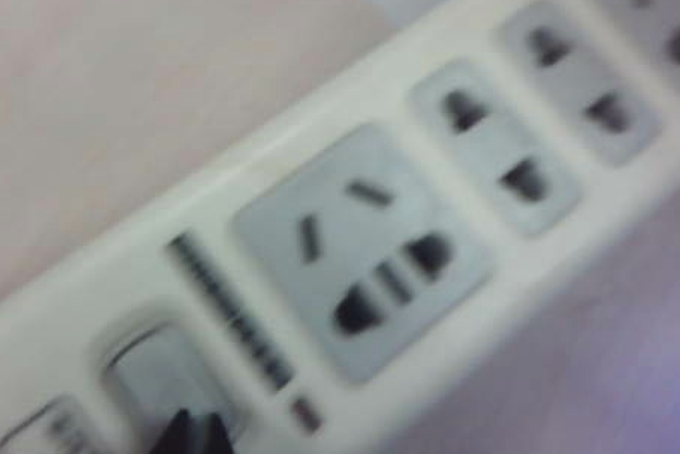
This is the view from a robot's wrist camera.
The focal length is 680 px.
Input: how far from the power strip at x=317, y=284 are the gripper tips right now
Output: I'd put it at 0.029 m.
